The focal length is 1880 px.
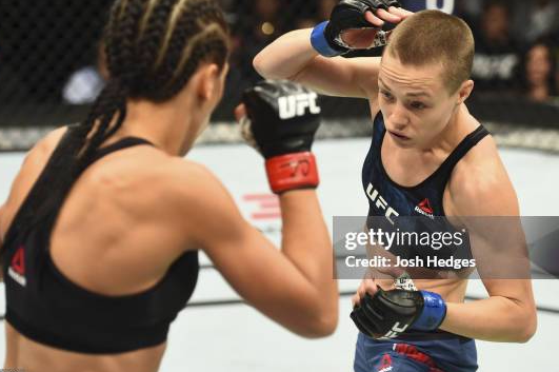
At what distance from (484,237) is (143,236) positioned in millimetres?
1062

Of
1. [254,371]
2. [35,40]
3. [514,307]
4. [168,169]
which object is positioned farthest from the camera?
[35,40]

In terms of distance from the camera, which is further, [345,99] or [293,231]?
[345,99]

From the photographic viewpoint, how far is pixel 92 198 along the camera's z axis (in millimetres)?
2703

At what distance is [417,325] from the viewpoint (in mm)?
3497

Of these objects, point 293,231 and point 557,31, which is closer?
point 293,231

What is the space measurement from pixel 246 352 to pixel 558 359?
95cm

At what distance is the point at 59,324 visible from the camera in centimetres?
275

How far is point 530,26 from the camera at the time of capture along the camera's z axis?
40.1 ft

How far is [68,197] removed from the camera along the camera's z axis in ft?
9.01

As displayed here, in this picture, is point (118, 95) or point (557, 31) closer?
point (118, 95)

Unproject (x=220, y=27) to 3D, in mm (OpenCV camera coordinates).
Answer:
(-90, -240, 2852)

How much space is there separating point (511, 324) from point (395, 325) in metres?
0.22

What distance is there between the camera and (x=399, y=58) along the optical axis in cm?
363

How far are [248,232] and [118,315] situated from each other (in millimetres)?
226

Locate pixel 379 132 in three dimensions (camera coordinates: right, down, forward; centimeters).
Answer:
(22, -12, 413)

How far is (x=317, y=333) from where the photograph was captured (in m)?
2.81

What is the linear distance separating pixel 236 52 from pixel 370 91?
684 cm

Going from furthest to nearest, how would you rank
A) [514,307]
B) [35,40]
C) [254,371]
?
[35,40]
[254,371]
[514,307]

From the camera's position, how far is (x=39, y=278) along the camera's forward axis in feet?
8.98

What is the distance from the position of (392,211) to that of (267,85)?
1.07m

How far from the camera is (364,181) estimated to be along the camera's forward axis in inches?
164

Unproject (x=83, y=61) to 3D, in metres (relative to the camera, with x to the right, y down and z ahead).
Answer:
(-1.17, -0.74, 11.23)
